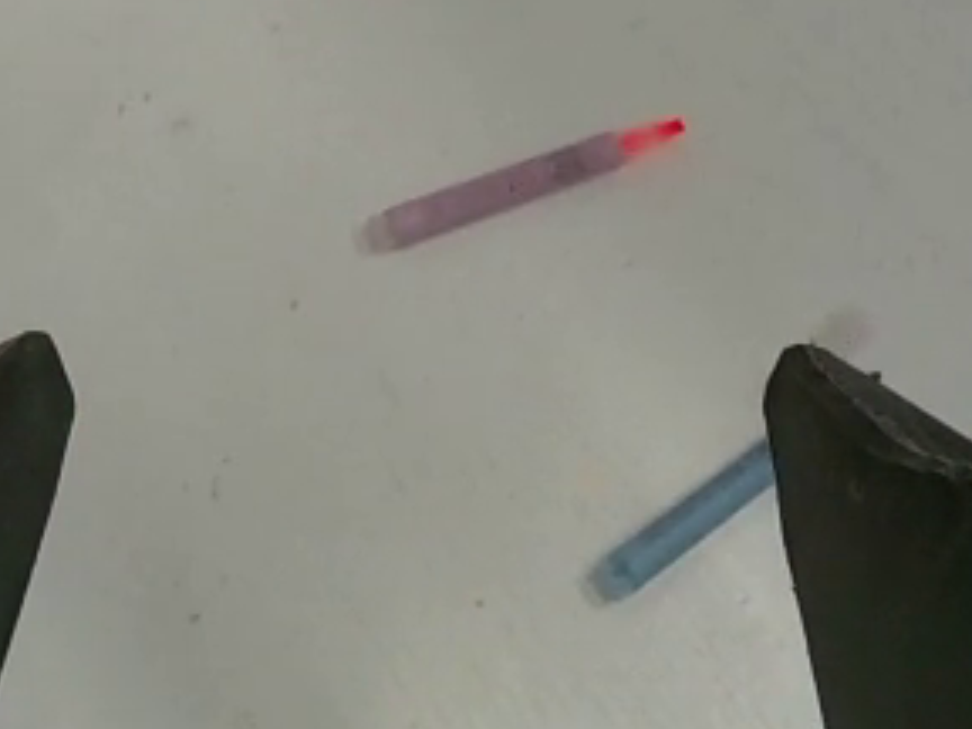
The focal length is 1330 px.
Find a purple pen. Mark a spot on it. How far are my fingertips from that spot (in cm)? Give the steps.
Where the fingertips would meet: pixel (414, 376), depth ≈ 14.9 cm
Purple pen: pixel (487, 194), depth ≈ 39.1 cm
Ahead = object depth − fingertip depth = 39.1 − 14.9 = 24.2 cm
Right of the fingertips ≈ 1.1 cm
Down from the fingertips ≈ -2.7 cm
Distance = √(ahead² + right² + down²) = √(24.2² + 1.1² + (-2.7)²) = 24.4 cm
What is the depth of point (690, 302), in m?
0.391
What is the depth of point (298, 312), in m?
0.371
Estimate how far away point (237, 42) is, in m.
0.410
